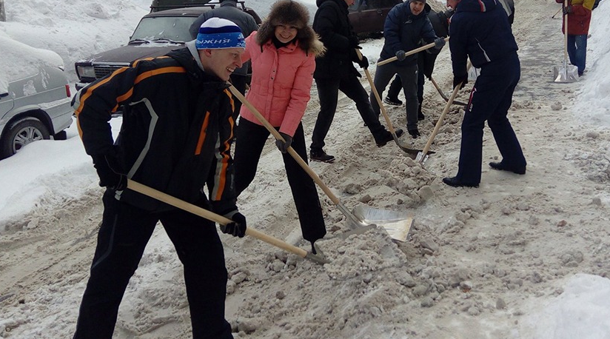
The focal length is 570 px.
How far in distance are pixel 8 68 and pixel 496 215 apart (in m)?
5.34

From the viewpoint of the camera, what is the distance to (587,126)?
6228 mm

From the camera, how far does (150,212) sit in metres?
2.67

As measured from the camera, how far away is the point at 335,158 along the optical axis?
619 centimetres

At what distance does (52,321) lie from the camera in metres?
3.53

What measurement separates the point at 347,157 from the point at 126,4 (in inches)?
494

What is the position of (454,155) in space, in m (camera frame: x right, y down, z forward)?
(1.53, -0.15, 5.84)

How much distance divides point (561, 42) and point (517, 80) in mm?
9759

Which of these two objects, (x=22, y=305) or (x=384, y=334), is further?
(x=22, y=305)

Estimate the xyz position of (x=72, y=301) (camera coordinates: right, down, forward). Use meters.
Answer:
(-1.50, 0.85, 3.75)

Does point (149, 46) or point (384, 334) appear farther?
point (149, 46)

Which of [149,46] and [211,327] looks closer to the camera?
[211,327]

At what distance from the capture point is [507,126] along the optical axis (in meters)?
5.12

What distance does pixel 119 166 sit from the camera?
2.57 metres

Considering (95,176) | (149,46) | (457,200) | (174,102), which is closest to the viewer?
(174,102)

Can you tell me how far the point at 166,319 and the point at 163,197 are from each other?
118 cm

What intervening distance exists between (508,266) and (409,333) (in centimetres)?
98

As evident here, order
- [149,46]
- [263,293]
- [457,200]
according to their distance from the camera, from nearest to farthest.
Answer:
[263,293]
[457,200]
[149,46]

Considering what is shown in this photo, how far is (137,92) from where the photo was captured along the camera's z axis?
251 cm

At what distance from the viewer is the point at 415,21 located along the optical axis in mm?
6835

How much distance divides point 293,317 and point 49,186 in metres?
3.23

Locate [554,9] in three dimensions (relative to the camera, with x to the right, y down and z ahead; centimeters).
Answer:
(1028, -658, 2334)

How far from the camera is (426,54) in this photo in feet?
24.4
